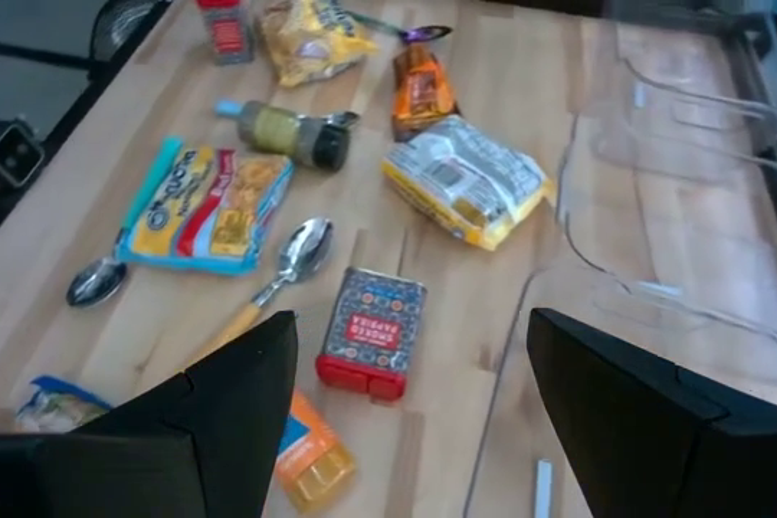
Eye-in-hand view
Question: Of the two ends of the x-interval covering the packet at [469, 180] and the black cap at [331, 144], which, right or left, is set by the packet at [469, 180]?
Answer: Right.

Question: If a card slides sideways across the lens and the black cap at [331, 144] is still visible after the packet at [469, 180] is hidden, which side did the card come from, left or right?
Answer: Right.

